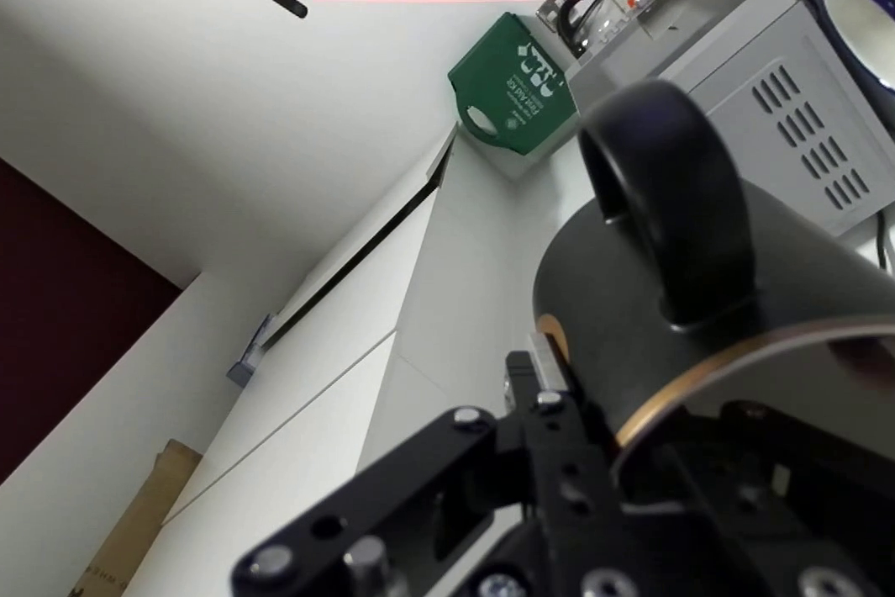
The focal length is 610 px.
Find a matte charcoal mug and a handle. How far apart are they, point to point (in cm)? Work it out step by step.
Matte charcoal mug: at (708, 308), depth ~ 11.7 cm
Handle: at (652, 150), depth ~ 11.4 cm
Difference across the image ~ 3.2 cm
Depth difference = 11.7 - 11.4 = 0.3 cm
Straight-line distance = sqrt(difference across the image**2 + depth difference**2) = sqrt(3.2**2 + 0.3**2) = 3.2 cm
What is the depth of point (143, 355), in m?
1.450
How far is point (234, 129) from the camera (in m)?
1.539
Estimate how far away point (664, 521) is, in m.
0.097
